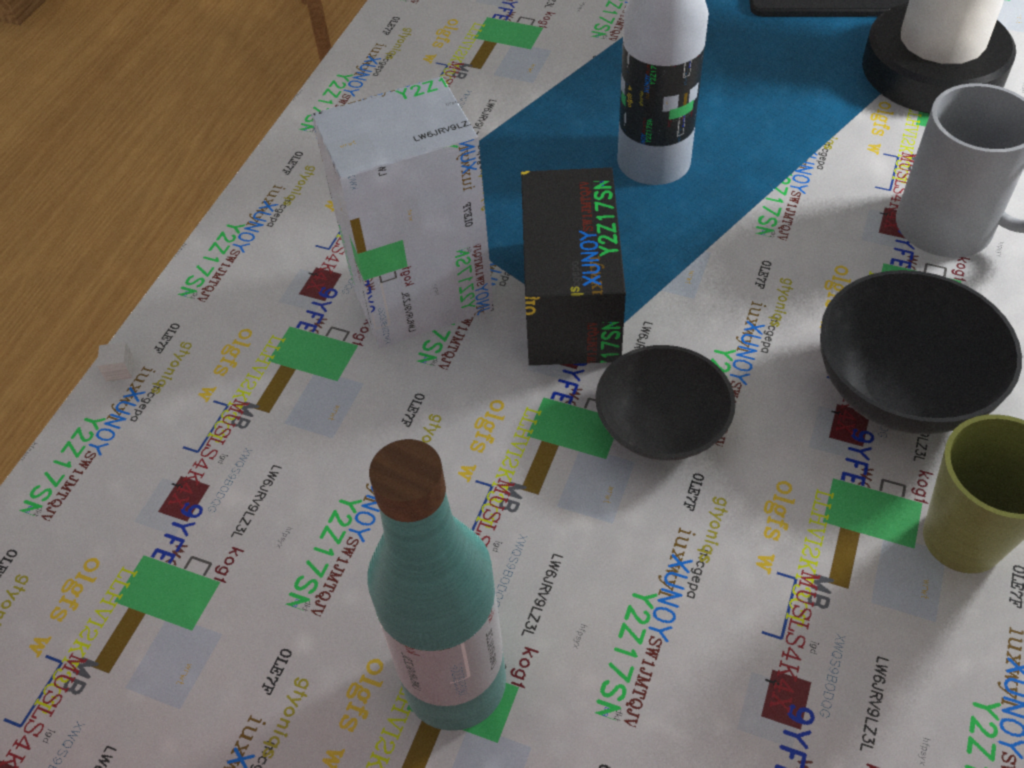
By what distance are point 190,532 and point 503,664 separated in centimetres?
23.0

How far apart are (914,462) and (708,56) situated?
44.0 centimetres

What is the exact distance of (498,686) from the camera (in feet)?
1.95

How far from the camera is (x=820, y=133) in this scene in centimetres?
88.6

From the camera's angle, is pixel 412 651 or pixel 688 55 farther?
pixel 688 55

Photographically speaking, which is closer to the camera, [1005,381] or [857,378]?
[1005,381]

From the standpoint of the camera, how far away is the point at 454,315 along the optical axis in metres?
0.77

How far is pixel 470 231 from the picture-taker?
0.71 m

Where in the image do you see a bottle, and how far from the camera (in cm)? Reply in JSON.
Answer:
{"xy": [434, 592], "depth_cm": 47.9}

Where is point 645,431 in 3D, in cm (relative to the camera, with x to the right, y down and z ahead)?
(8.9, 3.2, 71.2)

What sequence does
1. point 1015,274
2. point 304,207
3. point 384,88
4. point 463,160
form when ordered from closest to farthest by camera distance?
point 463,160, point 1015,274, point 304,207, point 384,88

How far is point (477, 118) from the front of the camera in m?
0.92

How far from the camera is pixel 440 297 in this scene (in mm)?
753

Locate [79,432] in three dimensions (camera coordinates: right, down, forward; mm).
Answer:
(-300, 34, 737)

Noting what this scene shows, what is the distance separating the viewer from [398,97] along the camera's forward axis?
2.230 feet

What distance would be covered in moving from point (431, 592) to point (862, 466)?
34.4 cm

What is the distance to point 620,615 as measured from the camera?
639 millimetres

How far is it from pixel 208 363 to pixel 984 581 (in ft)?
1.76
